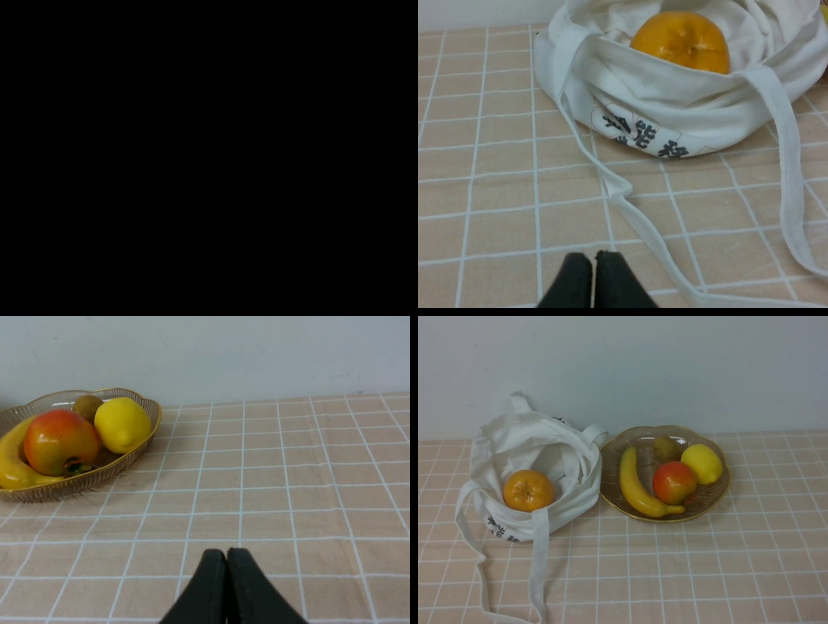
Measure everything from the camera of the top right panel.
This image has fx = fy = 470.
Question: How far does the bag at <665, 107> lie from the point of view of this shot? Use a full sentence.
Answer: The estimated depth of the bag at <665, 107> from the camera is 33.9 cm.

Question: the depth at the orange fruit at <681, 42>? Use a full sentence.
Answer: In camera coordinates, the orange fruit at <681, 42> has a depth of 35.6 cm.

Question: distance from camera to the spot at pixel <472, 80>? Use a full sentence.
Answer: The z-distance from the camera to the spot at pixel <472, 80> is 45.0 cm.

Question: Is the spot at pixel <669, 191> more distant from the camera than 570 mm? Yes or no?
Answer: No.

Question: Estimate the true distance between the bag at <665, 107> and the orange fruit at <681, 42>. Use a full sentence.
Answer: The distance separating the bag at <665, 107> and the orange fruit at <681, 42> is roughly 5.4 cm.

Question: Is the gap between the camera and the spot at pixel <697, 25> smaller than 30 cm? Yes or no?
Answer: No.

